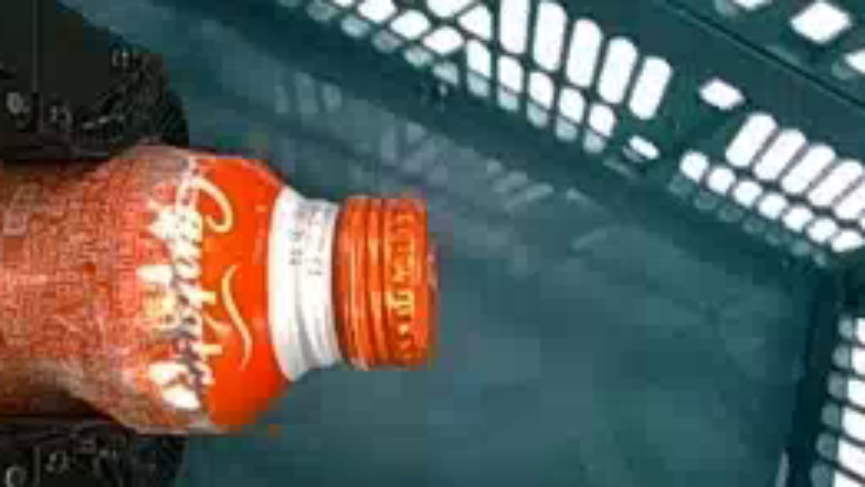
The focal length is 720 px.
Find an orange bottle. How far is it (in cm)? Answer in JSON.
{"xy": [220, 293], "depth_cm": 13.6}
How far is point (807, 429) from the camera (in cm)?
31.7
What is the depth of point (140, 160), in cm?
14.2
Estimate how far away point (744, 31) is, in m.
0.21
